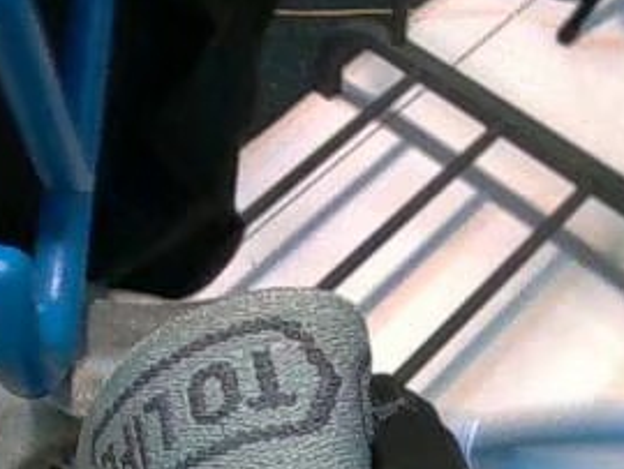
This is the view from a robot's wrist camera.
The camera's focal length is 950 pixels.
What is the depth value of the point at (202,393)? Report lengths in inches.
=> The point at (202,393) sits about 3.1 inches away.
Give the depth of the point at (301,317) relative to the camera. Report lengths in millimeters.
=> 89 millimeters, roughly.
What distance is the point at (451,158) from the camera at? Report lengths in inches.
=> 40.0 inches from the camera.
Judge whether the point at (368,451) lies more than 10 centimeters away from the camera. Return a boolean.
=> false
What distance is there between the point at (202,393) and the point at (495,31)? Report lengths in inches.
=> Roughly 43.1 inches.
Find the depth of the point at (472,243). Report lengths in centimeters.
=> That's 95.8 centimeters.
